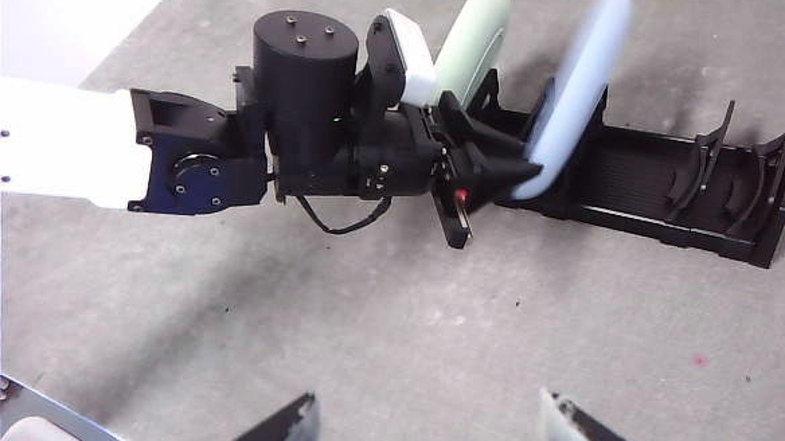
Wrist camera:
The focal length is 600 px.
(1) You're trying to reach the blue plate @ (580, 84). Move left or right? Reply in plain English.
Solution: In this image, the blue plate @ (580, 84) sits on the gripper's right.
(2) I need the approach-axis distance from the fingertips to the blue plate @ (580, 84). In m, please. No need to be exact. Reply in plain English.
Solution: Measured along the approach axis, the fingertips are short of the blue plate @ (580, 84) by 0.36 m.
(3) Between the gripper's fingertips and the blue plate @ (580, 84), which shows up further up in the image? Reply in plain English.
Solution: The blue plate @ (580, 84) is further up in the image.
